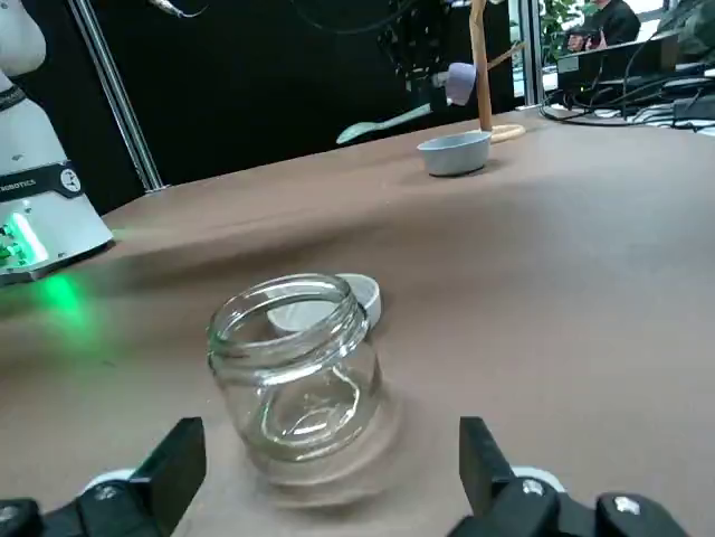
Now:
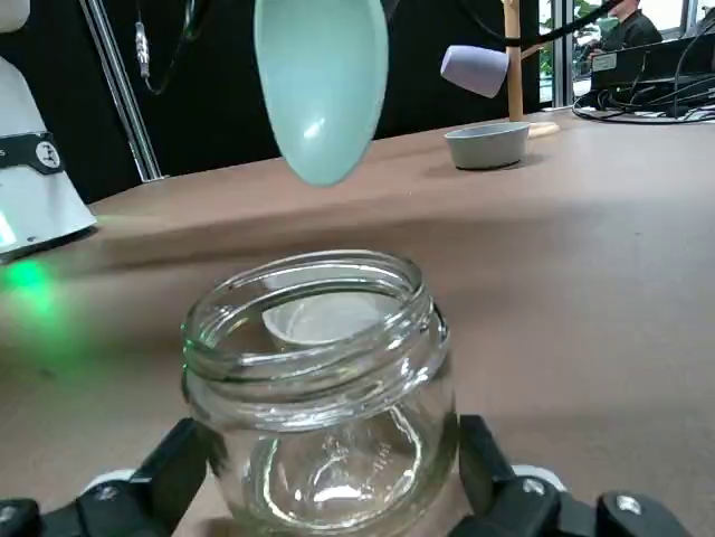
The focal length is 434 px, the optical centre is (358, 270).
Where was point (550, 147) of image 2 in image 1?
[514, 150]
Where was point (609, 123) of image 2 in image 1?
[569, 125]
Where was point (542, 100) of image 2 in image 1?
[516, 95]
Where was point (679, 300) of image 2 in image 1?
[564, 288]
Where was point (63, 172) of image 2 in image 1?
[83, 195]
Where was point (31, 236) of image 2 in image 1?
[61, 252]
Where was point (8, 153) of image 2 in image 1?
[37, 182]
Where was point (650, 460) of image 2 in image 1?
[508, 390]
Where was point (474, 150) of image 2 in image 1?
[443, 160]
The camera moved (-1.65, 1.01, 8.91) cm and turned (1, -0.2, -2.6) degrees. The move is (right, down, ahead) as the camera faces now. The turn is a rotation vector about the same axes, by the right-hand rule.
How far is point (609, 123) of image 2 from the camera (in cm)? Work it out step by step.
Match in image 1: (569, 125)
Lens distortion: small
With the camera's turn undone = (569, 125) rotated by (-1, 0.2, 2.6) degrees = (576, 143)
Disparity in x = 576 - 609 = -33 px
Pixels from centre = 576 - 358 = 218 px
Depth = (focal length · move right - pixels from centre · move ahead) / disparity = (434 · (-1.65) - 218 · 8.91) / (-33) = (-716.1 - 1942.38) / (-33) = -2658.48 / (-33) = 80.6 cm
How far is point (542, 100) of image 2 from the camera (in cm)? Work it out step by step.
Match in image 1: (516, 95)
Lens distortion: small
With the camera's turn undone = (516, 95) rotated by (-1, 0.2, 2.6) degrees = (524, 111)
Disparity in x = 524 - 542 = -18 px
Pixels from centre = 524 - 358 = 166 px
Depth = (focal length · move right - pixels from centre · move ahead) / disparity = (434 · (-1.65) - 166 · 8.91) / (-18) = (-716.1 - 1479.06) / (-18) = -2195.16 / (-18) = 122.0 cm
